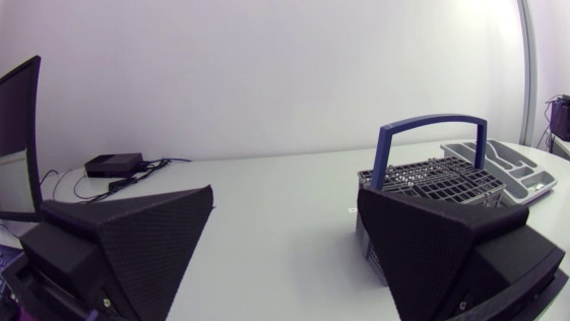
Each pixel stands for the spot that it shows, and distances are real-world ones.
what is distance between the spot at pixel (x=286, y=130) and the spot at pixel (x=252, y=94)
16.7 cm
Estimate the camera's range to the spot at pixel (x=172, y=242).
7.1 cm
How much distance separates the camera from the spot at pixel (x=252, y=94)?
73.8 cm
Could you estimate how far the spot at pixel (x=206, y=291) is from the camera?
28.2 cm
